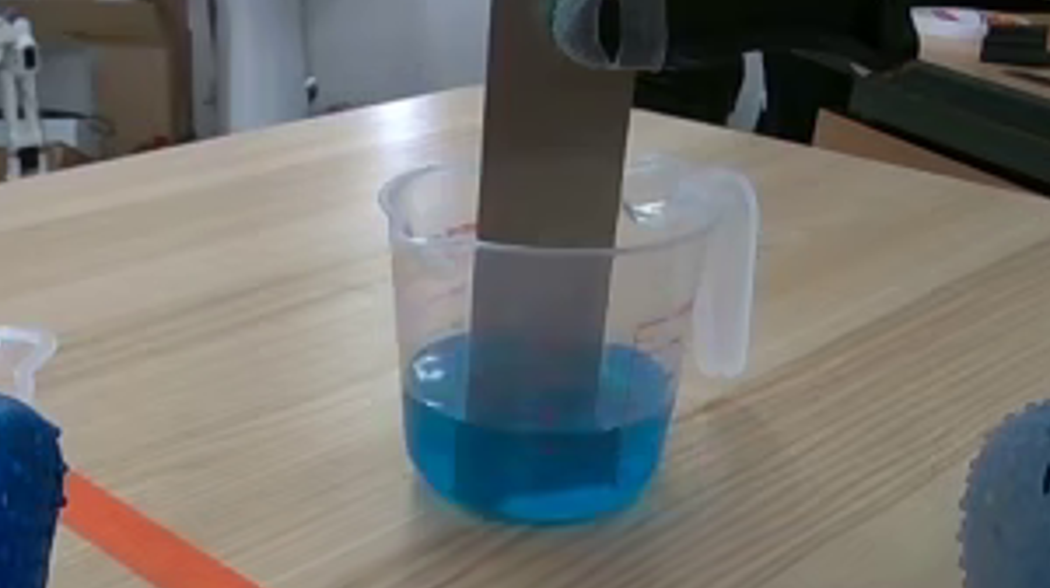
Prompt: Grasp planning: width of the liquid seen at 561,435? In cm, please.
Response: 7 cm.

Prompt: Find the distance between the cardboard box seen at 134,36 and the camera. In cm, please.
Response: 256 cm.

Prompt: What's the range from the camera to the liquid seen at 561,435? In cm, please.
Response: 37 cm.

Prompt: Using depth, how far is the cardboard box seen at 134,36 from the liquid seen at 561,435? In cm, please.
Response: 239 cm.

